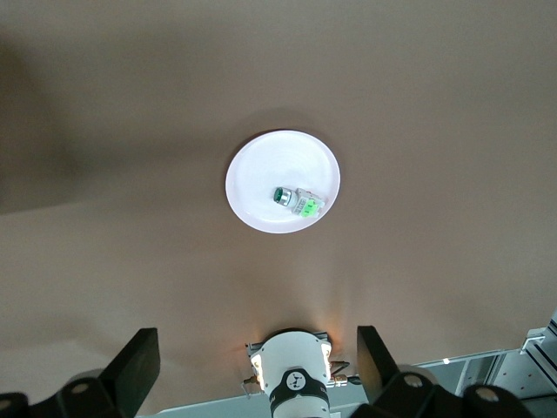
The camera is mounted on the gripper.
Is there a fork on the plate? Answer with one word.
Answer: No
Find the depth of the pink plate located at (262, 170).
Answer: About 0.536 m
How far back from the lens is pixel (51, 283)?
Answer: About 0.611 m
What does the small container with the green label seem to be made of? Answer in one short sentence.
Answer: It seems to be made of clear glass or plastic.
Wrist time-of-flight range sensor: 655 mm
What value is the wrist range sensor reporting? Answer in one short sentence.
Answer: The wrist range sensor is reporting 655 mm.
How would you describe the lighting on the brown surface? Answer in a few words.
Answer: Uneven, with soft shadows
